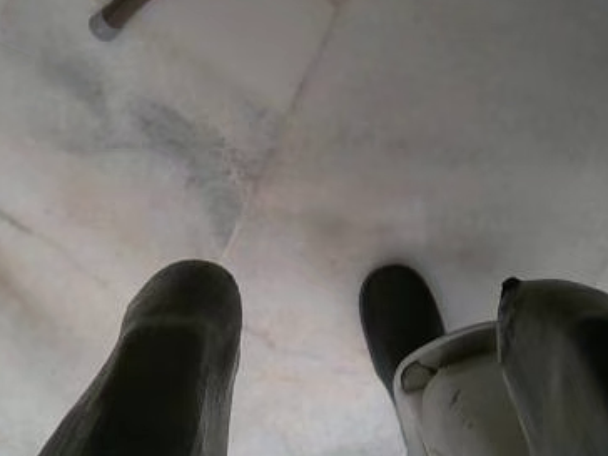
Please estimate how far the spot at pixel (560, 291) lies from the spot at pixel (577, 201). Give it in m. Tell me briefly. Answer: The spot at pixel (560, 291) and the spot at pixel (577, 201) are 0.588 m apart.
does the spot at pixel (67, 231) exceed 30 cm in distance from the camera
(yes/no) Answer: yes
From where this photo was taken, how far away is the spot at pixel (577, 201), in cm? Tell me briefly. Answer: Relative to the camera, the spot at pixel (577, 201) sits at a depth of 63.6 cm.
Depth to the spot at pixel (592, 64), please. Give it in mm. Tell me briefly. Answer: The spot at pixel (592, 64) sits 634 mm from the camera.
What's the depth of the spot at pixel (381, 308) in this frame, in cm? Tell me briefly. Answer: Measured from the camera, the spot at pixel (381, 308) is 61.4 cm away.
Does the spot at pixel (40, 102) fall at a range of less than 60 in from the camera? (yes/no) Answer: yes
